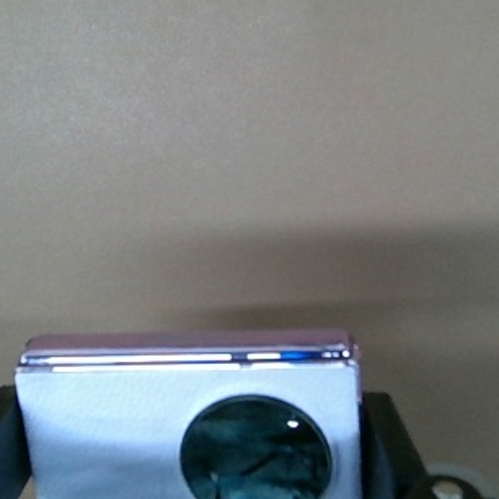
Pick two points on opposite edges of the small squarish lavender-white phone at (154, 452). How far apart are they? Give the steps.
Real span ≈ 7.3 cm
Edges: (31, 454), (358, 450)
Span in pixels = sqrt((358 - 31)^2 + (454 - 450)^2) = 327 px
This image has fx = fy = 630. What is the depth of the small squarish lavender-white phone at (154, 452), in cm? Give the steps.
Depth = focal length * real span / span in pixels = 630 * 7.3 / 327 = 14.1 cm
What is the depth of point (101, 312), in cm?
24.3
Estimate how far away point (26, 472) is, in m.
0.147
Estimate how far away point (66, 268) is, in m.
0.243
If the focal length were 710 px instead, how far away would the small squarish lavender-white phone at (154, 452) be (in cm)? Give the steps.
Depth = focal length * real span / span in pixels = 710 * 7.3 / 327 = 15.9 cm
